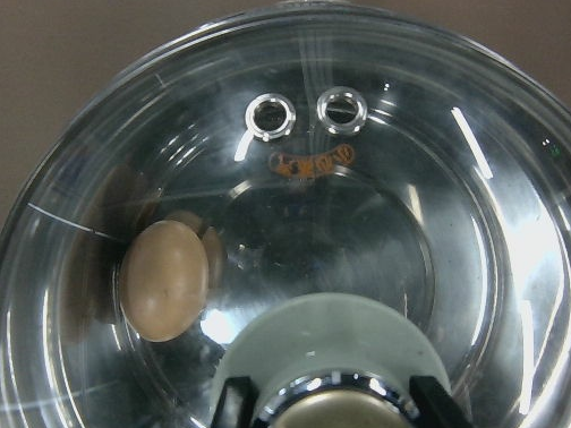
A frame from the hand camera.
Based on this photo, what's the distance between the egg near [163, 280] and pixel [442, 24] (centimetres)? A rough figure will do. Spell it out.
Twenty-two centimetres.
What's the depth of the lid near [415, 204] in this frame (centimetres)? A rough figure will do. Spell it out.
Twenty-seven centimetres.
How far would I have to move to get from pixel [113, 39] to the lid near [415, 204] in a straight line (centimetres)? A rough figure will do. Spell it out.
Twenty centimetres.
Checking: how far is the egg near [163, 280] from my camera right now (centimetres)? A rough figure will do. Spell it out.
Twenty-four centimetres.
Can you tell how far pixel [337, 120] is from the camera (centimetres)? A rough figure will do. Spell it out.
Twenty-five centimetres.
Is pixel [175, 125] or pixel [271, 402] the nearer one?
Pixel [271, 402].
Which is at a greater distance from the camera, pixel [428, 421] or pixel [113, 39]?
Pixel [113, 39].
